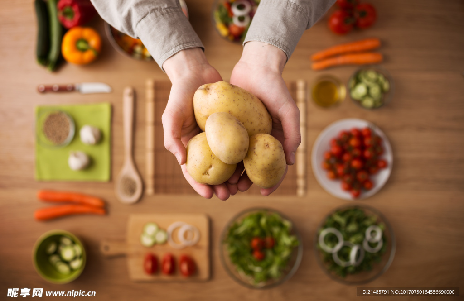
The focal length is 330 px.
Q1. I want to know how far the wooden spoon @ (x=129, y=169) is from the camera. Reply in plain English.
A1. The wooden spoon @ (x=129, y=169) appears at a camera distance of 82.8 centimeters.

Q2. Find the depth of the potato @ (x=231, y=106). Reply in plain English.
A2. The potato @ (x=231, y=106) has a depth from the camera of 47.8 centimeters.

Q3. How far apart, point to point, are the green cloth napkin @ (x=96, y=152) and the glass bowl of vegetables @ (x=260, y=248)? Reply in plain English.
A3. The green cloth napkin @ (x=96, y=152) and the glass bowl of vegetables @ (x=260, y=248) are 48.1 centimeters apart.

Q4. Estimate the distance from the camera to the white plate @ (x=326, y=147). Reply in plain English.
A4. The z-distance from the camera to the white plate @ (x=326, y=147) is 81.8 centimeters.

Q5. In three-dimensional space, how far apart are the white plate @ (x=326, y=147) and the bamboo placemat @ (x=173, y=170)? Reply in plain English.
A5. The bamboo placemat @ (x=173, y=170) lies at a distance from the white plate @ (x=326, y=147) of about 38.8 centimeters.

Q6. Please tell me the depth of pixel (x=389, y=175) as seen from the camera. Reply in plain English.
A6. The camera sees pixel (x=389, y=175) at a depth of 83.2 centimeters.

